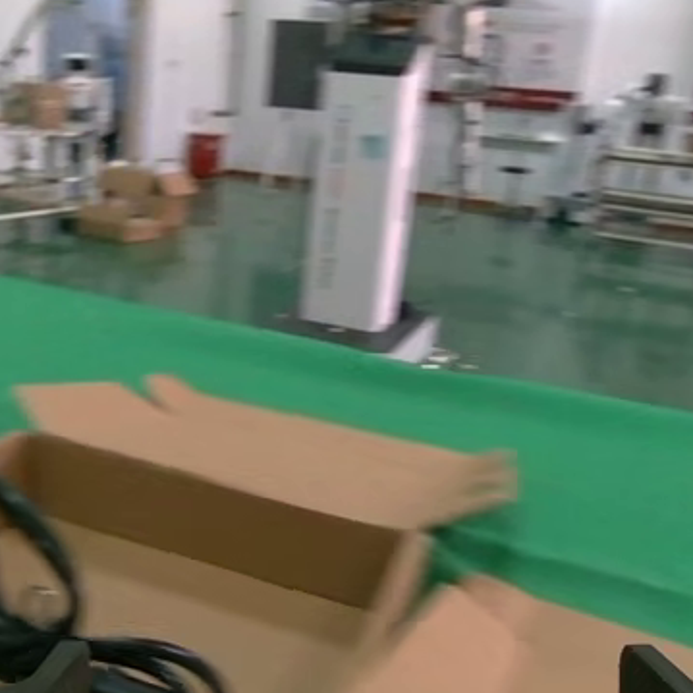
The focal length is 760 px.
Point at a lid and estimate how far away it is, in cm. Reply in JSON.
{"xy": [313, 464], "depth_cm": 54.0}
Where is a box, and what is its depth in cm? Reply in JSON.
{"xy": [244, 535], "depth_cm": 41.5}
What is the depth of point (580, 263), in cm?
537.0
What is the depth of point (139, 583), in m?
0.406
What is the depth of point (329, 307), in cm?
251.9
